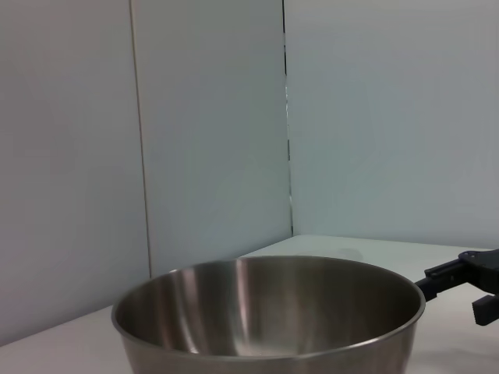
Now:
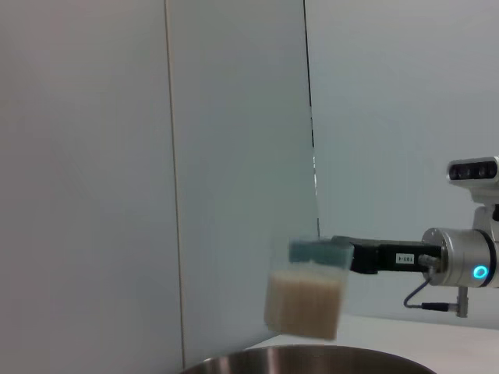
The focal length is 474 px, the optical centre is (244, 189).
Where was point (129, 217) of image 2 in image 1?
[88, 130]
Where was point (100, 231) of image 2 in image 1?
[56, 143]
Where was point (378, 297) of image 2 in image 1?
[345, 217]
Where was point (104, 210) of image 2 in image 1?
[59, 121]
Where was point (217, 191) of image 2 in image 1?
[184, 106]
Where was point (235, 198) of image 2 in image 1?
[203, 115]
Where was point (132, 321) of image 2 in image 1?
[95, 238]
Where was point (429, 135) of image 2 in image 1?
[405, 50]
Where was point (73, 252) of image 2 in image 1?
[27, 165]
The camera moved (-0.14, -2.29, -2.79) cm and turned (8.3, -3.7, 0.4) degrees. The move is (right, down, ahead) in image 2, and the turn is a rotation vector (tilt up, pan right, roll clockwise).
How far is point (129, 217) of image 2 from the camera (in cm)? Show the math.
In image 1: (88, 130)
Lens distortion: small
With the camera's turn undone = (88, 130) rotated by (-8.3, 3.7, -0.4) degrees = (122, 200)
Parallax in y = 200 - 217 = -17 px
Pixels from centre = 200 - 189 = 11 px
Depth = (focal length × move down - pixels from centre × move ahead) / parallax = (474 × (-2.29) - 11 × (-2.79)) / (-17) = (-1085.46 - (-30.69)) / (-17) = -1054.77 / (-17) = 62.0 cm
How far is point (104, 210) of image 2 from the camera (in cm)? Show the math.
In image 1: (59, 121)
Lens distortion: small
With the camera's turn undone = (59, 121) rotated by (-8.3, 3.7, -0.4) degrees = (95, 192)
Parallax in y = 192 - 210 = -18 px
Pixels from centre = 192 - 189 = 3 px
Depth = (focal length × move down - pixels from centre × move ahead) / parallax = (474 × (-2.29) - 3 × (-2.79)) / (-18) = (-1085.46 - (-8.37)) / (-18) = -1077.09 / (-18) = 59.8 cm
